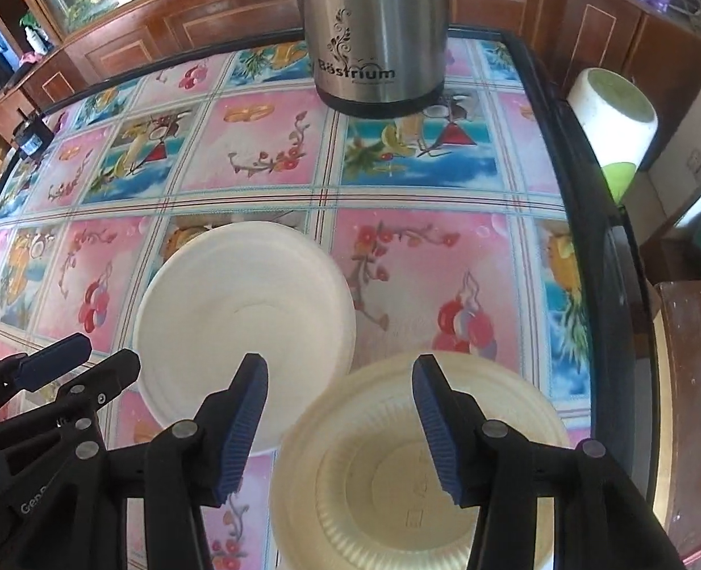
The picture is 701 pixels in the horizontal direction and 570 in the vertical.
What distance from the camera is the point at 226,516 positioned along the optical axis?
0.172m

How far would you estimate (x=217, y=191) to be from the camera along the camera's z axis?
0.264m

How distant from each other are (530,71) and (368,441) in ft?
1.221

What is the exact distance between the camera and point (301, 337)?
21.2 cm

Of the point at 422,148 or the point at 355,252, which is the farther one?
the point at 422,148

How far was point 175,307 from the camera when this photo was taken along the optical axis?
194mm

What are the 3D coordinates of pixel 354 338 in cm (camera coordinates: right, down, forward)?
(0.2, 2.6, 16.5)

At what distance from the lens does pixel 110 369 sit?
0.438ft

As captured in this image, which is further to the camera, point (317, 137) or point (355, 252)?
point (317, 137)

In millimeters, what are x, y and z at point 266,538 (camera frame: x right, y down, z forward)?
(-49, 153, 165)

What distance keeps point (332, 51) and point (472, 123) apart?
132 millimetres

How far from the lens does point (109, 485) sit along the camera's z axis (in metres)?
0.059

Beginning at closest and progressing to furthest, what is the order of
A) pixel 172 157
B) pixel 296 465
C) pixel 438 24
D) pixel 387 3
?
pixel 296 465 < pixel 387 3 < pixel 438 24 < pixel 172 157

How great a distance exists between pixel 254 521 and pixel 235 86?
396 millimetres

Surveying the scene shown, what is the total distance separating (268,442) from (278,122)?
0.862 ft

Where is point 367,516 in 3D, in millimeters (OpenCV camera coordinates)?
(11, 130, 166)

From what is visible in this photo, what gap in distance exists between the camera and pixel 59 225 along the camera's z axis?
28.2 centimetres

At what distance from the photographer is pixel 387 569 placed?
15.2 cm

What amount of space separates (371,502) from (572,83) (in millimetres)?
1279

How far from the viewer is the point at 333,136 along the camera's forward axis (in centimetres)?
27.4

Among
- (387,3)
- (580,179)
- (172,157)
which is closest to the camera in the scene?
(387,3)

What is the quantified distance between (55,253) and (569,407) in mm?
462

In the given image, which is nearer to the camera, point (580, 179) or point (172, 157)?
point (580, 179)
